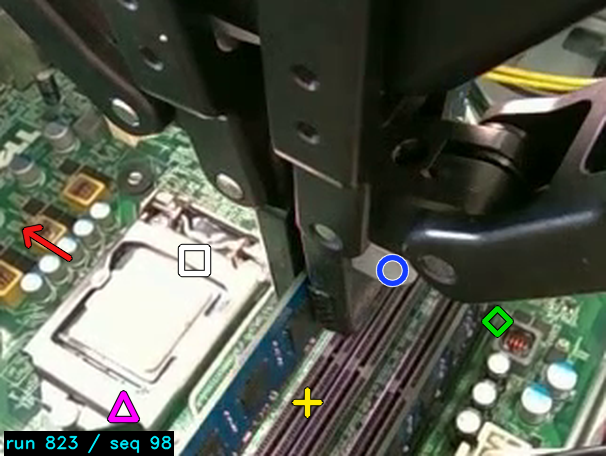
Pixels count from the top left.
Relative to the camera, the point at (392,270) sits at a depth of 0.140 meters.
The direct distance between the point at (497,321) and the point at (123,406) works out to 0.104 meters.
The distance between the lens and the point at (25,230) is 0.244 meters.
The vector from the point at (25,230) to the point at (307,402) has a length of 0.110 meters.
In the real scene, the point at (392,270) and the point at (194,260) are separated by 0.096 meters, point to point.
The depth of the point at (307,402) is 0.195 meters.
